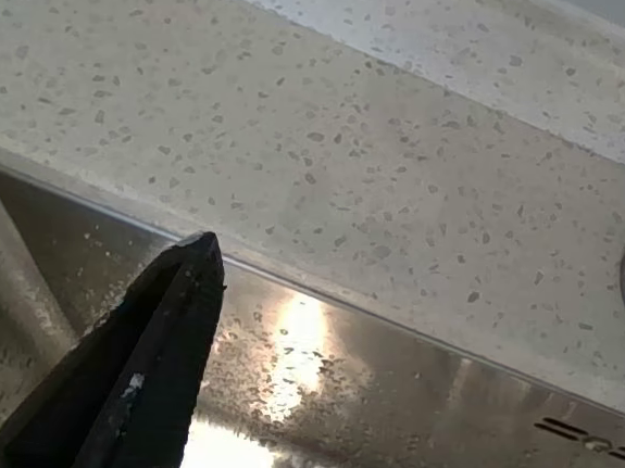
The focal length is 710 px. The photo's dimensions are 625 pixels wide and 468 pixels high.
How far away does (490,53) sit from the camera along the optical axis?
0.854ft

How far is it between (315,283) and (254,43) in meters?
0.096

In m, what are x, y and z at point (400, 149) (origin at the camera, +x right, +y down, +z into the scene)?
(0.034, -0.032, 0.272)

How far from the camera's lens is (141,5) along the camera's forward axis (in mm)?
279

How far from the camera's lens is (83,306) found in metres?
0.341

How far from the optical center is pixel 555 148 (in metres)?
0.278

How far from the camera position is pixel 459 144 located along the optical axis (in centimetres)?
27.5

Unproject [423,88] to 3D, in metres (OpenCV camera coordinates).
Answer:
(0.044, -0.057, 0.281)

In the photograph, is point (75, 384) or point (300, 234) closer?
point (75, 384)

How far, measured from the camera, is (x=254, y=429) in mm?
425

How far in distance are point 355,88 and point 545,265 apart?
0.100m

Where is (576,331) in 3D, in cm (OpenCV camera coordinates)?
(9.8, 3.6, 25.2)

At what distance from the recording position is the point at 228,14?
0.927 feet

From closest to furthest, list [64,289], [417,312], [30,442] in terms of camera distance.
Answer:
1. [30,442]
2. [417,312]
3. [64,289]

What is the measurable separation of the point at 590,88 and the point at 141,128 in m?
0.162

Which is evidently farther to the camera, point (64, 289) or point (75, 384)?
point (64, 289)

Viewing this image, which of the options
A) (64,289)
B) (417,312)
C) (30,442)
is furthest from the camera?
(64,289)

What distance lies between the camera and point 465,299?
0.832 ft

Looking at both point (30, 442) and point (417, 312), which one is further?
point (417, 312)

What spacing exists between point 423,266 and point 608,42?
0.334 ft

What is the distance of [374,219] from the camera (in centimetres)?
26.1

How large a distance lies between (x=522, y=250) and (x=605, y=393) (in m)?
0.062

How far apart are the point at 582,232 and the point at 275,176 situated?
0.391ft
